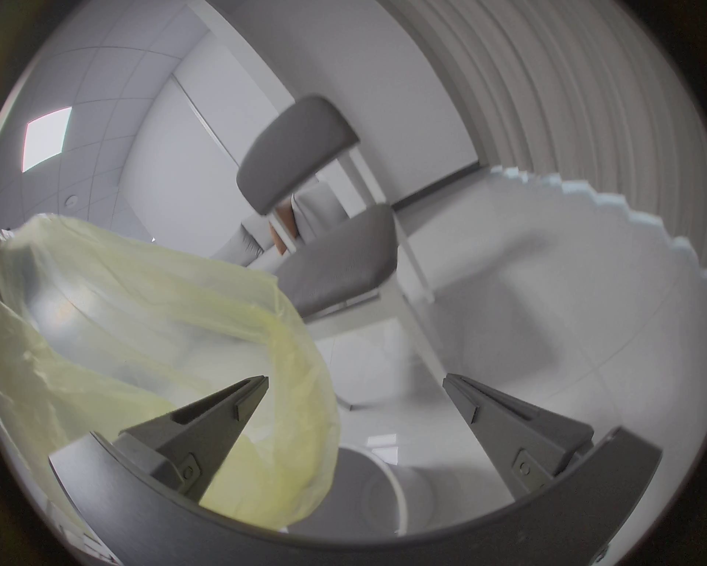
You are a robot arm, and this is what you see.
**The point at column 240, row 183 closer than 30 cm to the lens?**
no

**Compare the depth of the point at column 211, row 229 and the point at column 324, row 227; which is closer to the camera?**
the point at column 324, row 227

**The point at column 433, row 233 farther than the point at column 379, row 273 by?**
approx. 86.9 cm

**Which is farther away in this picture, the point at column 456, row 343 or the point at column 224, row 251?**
the point at column 224, row 251

